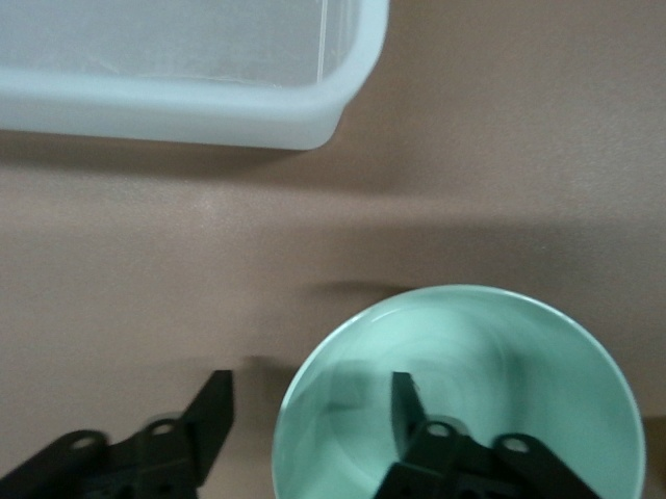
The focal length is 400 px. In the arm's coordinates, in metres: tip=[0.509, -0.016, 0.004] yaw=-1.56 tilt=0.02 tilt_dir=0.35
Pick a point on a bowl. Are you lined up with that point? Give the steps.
Bowl: at (501, 353)
Spot straight below the gripper: (310, 406)
Gap right in the image ≈ 0.080 m
Gap up in the image ≈ 0.018 m
Image right, in the arm's axes = (cos(yaw), sin(yaw)) = (cos(-1.56), sin(-1.56)) = (0.011, -1.000)
Image up, in the arm's axes = (-sin(yaw), cos(yaw)) = (1.000, 0.011)
Move = gap right × image right + gap up × image up = 0.080 × (0.011, -1.000) + 0.018 × (1.000, 0.011) = (0.019, -0.080) m
New position = tip + move = (0.509, -0.016) + (0.019, -0.080) = (0.528, -0.096) m
Distance to move = √(0.019² + (-0.080)²) = 0.082 m
Lined up (within 0.02 m)? 0.082 ≥ 0.02, so no
